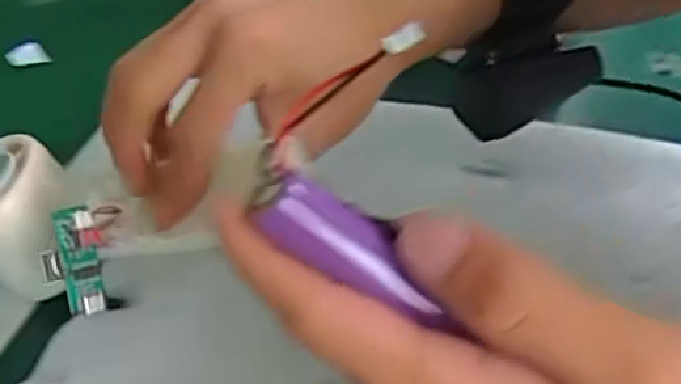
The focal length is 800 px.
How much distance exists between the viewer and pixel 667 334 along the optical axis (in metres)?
0.179

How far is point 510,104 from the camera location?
0.377m

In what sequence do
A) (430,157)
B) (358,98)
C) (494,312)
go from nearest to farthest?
(494,312) < (358,98) < (430,157)

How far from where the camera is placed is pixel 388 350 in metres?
0.189

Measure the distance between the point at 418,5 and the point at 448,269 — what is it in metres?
0.178

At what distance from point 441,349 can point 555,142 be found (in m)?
0.269

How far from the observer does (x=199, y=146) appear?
0.293m

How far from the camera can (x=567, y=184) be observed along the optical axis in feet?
1.334

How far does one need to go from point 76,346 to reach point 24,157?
3.23 inches

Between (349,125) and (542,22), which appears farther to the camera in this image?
(542,22)

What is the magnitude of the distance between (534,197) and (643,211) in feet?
0.147

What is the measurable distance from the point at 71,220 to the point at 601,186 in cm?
24.9

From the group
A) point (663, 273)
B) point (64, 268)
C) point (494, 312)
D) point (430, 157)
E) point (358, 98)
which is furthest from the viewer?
point (430, 157)

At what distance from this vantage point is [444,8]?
1.136 ft

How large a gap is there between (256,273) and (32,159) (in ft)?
0.554

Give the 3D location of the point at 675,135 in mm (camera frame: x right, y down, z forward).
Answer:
(161, -30, 441)

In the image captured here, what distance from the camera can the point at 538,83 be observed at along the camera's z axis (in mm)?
383

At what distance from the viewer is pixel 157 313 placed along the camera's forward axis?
0.328 meters

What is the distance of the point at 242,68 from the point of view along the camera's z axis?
284mm

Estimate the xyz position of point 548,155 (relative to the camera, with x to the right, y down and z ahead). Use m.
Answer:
(0.099, -0.019, 0.426)

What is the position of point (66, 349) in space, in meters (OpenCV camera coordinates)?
(-0.111, 0.064, 0.313)

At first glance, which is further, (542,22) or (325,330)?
(542,22)

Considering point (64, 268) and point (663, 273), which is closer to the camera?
point (64, 268)
